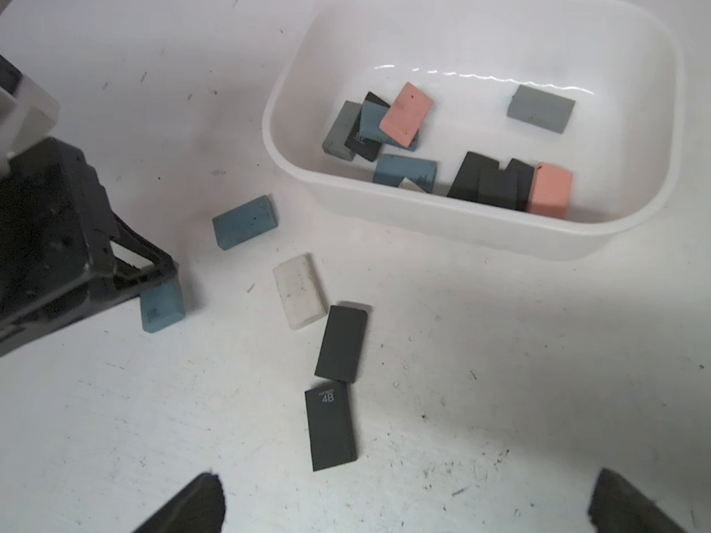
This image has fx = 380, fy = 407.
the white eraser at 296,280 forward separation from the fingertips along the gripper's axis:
17.4 cm
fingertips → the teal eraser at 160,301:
24.5 cm
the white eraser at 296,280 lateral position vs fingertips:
7.8 cm to the left
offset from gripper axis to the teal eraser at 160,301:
17.3 cm to the left, 4.6 cm down
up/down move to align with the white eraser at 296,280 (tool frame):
3.4 cm down
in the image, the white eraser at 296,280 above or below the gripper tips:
above
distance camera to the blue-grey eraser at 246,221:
28.8 cm
